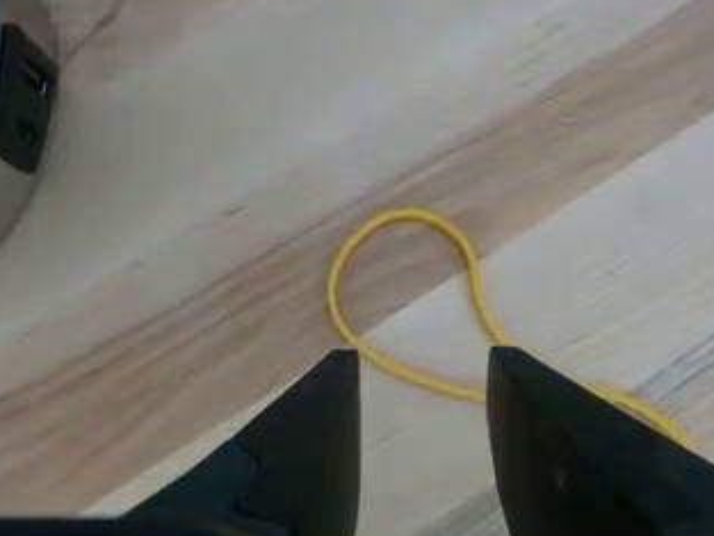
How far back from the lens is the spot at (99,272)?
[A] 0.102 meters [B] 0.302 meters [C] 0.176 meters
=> C
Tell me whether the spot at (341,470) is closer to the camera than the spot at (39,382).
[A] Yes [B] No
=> A
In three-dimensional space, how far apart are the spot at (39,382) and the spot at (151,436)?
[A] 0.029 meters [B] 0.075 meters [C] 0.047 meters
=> A
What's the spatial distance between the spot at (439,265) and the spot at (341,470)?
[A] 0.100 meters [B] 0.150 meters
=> A
